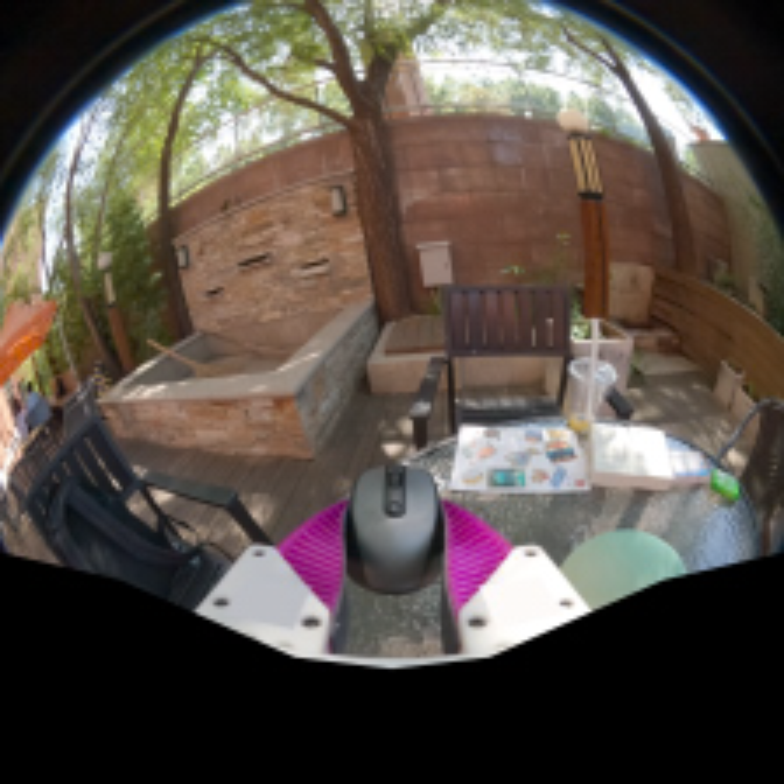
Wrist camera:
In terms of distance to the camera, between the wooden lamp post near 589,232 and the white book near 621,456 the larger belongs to the wooden lamp post.
